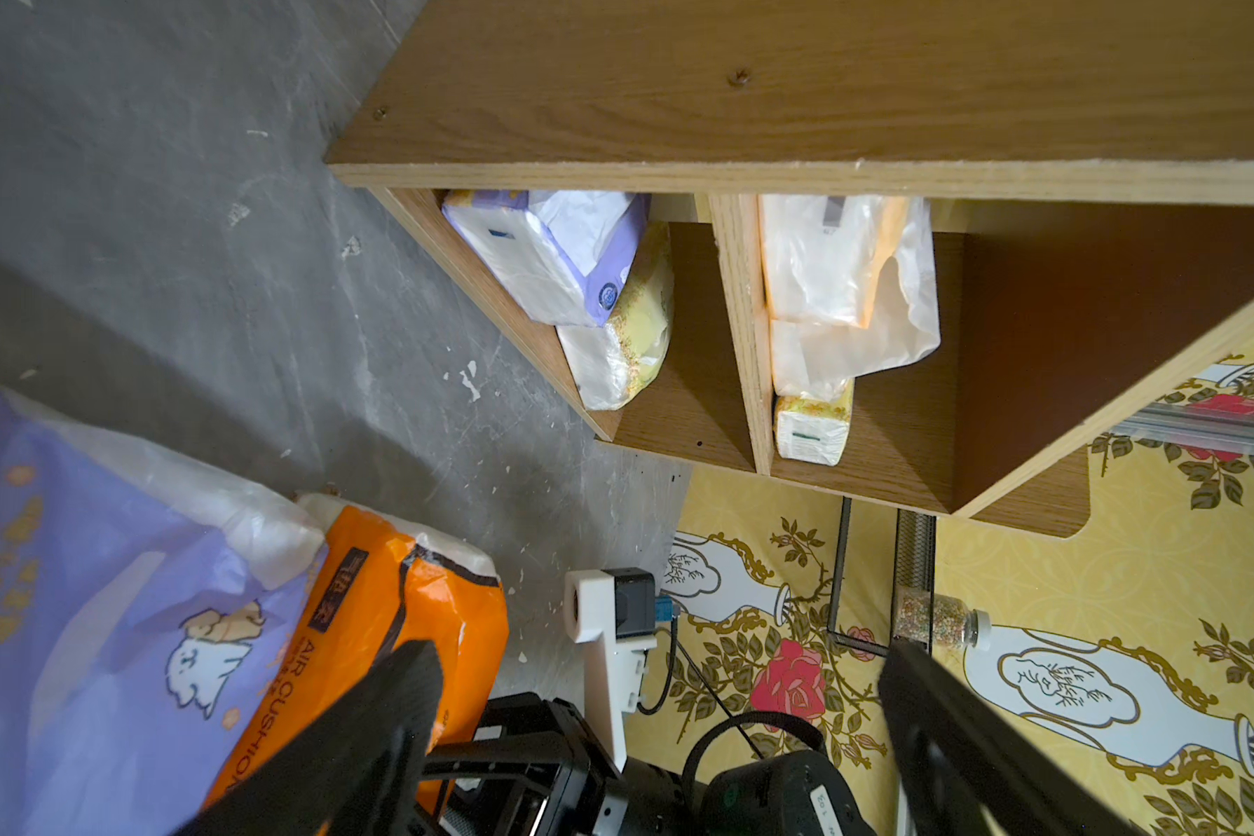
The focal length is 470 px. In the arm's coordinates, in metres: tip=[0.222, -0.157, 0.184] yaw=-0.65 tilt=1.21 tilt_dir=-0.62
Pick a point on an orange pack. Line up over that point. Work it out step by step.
Orange pack: pixel (404, 586)
Spot straight below the gripper: (222, 513)
Error right in the picture ≈ 0.031 m
Error up in the picture ≈ -0.047 m
Picture right, in the arm's axes = (cos(yaw), sin(yaw)) = (cos(-0.65), sin(-0.65)) = (0.796, -0.605)
Picture up, in the arm's axes = (-sin(yaw), cos(yaw)) = (0.605, 0.796)
Move = error right × picture right + error up × picture up = 0.031 × (0.796, -0.605) + (-0.047) × (0.605, 0.796) = (-0.004, -0.056) m
New position = tip + move = (0.222, -0.157) + (-0.004, -0.056) = (0.218, -0.213) m
Length of the move = √((-0.004)² + (-0.056)²) = 0.056 m
Lined up already (within 0.02 m)? 0.056 ≥ 0.02, so no
